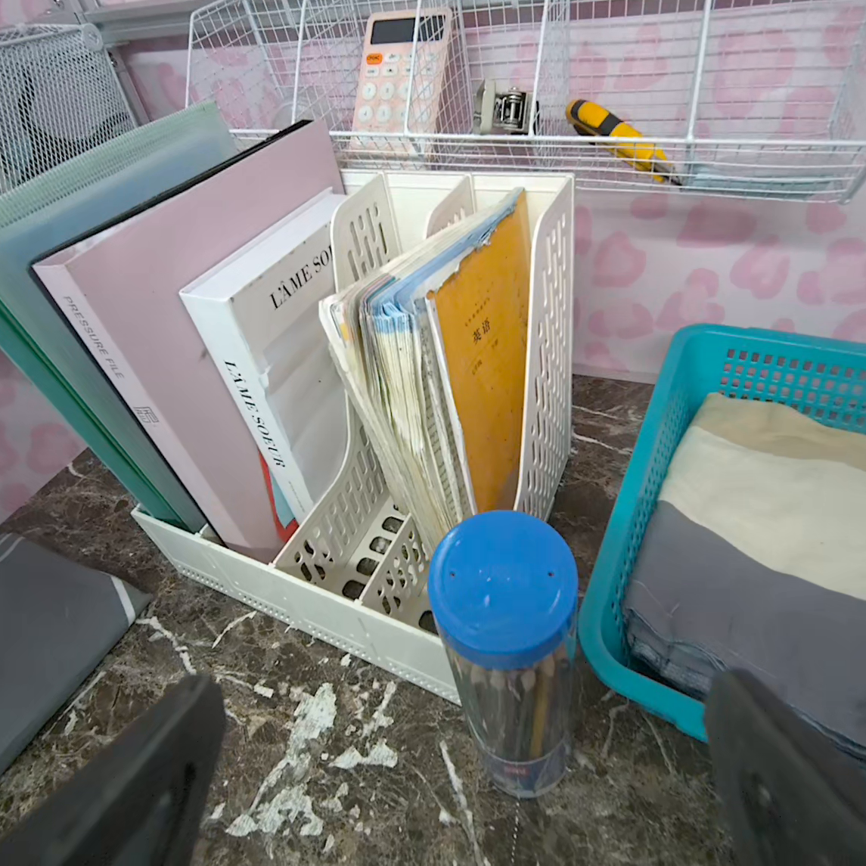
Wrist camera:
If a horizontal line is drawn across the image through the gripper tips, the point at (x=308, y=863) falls below it.
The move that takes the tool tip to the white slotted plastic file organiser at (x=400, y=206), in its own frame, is 2.1 inches to the left, 1.6 inches up and 15.9 inches forward.
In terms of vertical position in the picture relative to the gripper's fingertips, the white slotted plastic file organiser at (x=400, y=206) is further up.
